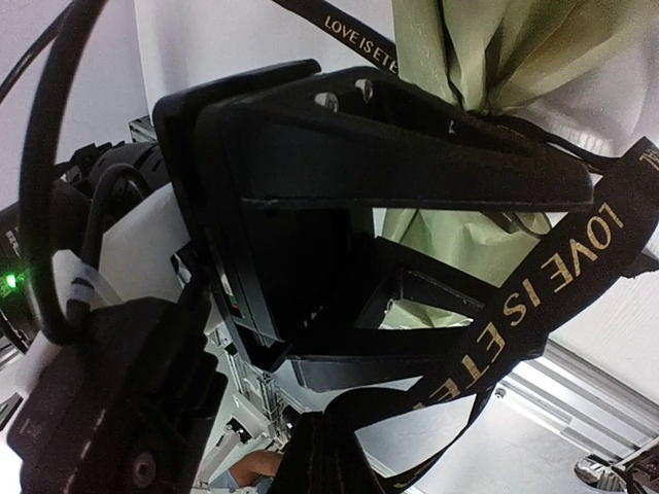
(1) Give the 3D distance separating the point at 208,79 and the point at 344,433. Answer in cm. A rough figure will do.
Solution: roughly 45 cm
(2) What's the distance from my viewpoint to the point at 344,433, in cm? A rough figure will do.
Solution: roughly 8 cm
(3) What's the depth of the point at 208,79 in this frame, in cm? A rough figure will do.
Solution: roughly 41 cm
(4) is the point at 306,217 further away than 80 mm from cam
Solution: yes
